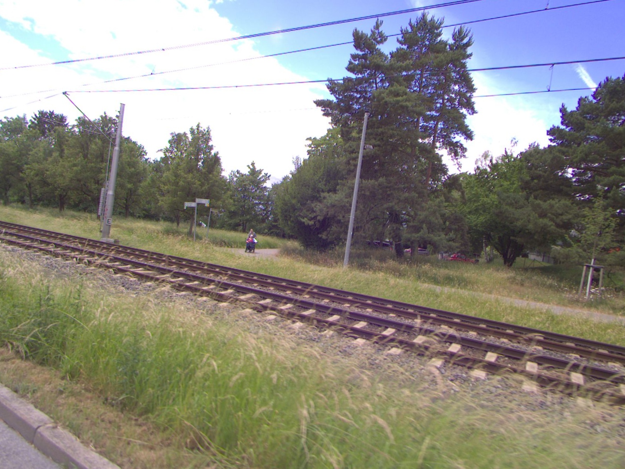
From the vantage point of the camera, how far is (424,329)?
7.72 m

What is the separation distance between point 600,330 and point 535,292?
8.35 m

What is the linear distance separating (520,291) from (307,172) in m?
14.3

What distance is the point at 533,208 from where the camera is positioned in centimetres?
2369

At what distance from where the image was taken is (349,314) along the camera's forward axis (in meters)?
8.68

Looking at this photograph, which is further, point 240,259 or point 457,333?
point 240,259

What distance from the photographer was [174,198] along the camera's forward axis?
31.1 metres

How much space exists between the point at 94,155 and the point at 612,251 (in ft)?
140

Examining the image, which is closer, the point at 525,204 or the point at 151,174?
the point at 525,204

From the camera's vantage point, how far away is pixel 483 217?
36.5 metres

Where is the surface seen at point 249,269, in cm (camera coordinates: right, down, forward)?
(-293, 158, 1792)

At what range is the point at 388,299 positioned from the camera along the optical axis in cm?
1433

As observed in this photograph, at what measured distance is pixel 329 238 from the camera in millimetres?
23797

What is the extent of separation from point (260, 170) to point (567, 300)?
54713mm

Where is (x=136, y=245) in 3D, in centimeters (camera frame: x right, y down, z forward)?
(-985, 61, 2191)

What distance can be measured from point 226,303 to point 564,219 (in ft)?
71.1

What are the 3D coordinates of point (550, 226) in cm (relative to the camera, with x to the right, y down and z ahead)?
(1403, -44, 2241)

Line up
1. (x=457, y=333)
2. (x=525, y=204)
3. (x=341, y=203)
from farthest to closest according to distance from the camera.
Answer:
(x=525, y=204) > (x=341, y=203) > (x=457, y=333)

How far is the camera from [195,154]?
3157 centimetres

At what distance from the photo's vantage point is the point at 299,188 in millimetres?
25251

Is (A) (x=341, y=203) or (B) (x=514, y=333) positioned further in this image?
(A) (x=341, y=203)

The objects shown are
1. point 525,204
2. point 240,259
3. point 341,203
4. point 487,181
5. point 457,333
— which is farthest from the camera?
point 487,181

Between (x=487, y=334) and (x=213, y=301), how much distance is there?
6294 millimetres
